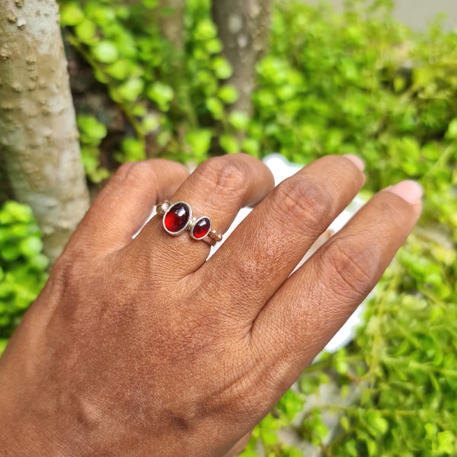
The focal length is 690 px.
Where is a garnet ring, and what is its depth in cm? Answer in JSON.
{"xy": [186, 221], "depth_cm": 19.0}
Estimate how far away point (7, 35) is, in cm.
20.3
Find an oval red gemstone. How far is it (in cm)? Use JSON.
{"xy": [177, 217], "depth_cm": 19.0}
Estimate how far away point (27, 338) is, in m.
0.21
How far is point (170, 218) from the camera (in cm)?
19.0
